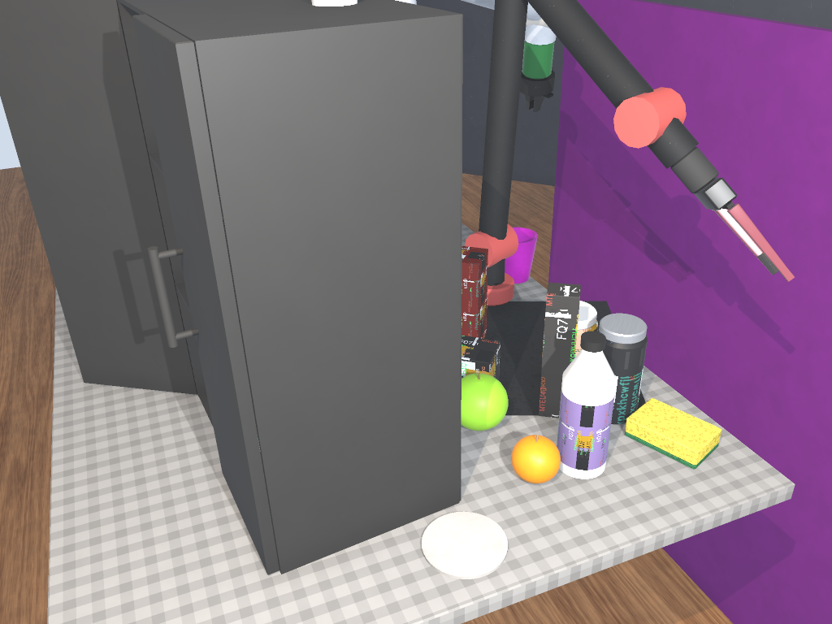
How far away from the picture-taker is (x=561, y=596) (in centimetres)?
176.7

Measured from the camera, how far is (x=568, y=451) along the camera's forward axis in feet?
3.192

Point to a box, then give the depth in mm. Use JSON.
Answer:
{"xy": [558, 343], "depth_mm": 1036}

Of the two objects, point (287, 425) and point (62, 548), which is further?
point (62, 548)

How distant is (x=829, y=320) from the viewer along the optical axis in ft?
4.187

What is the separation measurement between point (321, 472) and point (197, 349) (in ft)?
1.340

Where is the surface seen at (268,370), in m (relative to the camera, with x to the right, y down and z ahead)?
(-0.145, 0.057, 0.731)

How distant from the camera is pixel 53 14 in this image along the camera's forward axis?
3.011ft

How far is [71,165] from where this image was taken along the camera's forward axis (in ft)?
3.336

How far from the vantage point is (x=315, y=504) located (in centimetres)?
83.6

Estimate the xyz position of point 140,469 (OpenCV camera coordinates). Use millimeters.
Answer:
(-379, 216, 1024)

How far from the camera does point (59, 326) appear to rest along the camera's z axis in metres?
1.383

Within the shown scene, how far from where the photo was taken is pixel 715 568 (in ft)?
5.602

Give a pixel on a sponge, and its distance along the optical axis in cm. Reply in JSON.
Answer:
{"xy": [673, 432], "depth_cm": 101.3}

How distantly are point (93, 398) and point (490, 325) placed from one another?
26.55 inches

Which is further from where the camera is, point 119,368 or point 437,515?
point 119,368

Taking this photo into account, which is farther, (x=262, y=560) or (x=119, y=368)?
(x=119, y=368)

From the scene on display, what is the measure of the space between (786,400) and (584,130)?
796 mm

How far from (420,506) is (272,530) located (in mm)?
189
